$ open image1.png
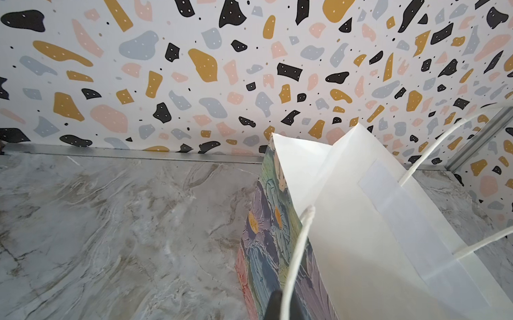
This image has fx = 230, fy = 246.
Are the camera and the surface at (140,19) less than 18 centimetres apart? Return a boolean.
false
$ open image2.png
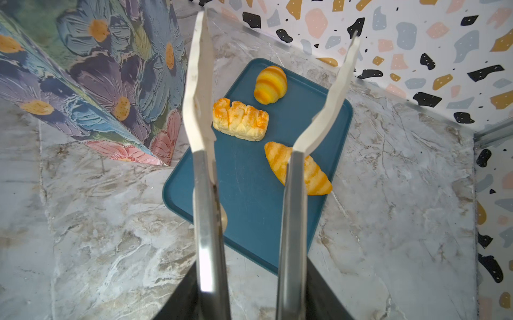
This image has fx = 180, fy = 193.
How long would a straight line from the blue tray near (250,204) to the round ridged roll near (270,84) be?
23.0 centimetres
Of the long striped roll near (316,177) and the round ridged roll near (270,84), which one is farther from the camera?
the round ridged roll
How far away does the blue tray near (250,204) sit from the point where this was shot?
32.2 centimetres
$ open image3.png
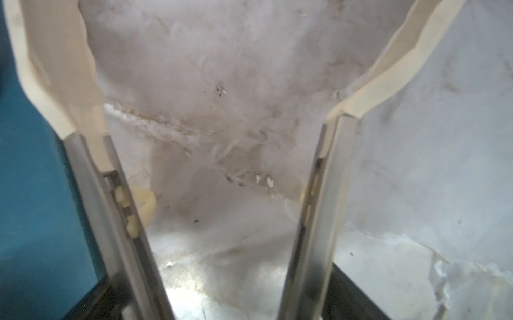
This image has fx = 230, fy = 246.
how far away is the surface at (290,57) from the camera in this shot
10.4 centimetres
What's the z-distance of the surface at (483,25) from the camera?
11.4 centimetres
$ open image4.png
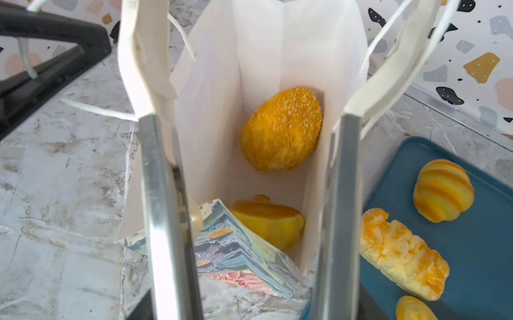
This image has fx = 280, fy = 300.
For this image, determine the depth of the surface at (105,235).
41.3 centimetres
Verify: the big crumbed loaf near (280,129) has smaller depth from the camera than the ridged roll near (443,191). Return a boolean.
true
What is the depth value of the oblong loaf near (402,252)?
34.6 centimetres
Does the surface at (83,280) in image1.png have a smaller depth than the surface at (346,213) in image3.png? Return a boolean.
false
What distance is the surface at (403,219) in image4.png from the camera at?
40.7 centimetres
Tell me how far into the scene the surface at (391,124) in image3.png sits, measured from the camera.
11.6 centimetres
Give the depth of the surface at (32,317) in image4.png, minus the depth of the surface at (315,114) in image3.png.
26.6 centimetres
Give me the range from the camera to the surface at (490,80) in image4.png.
43.6 centimetres
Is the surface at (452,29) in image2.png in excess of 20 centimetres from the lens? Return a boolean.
true
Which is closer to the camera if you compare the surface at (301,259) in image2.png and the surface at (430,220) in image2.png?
the surface at (301,259) in image2.png
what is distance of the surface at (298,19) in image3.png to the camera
10.2 centimetres
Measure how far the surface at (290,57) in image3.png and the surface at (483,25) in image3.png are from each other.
8.7 centimetres
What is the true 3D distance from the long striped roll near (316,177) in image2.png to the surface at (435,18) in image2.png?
36.4 centimetres
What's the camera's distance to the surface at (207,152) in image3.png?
10.6 centimetres
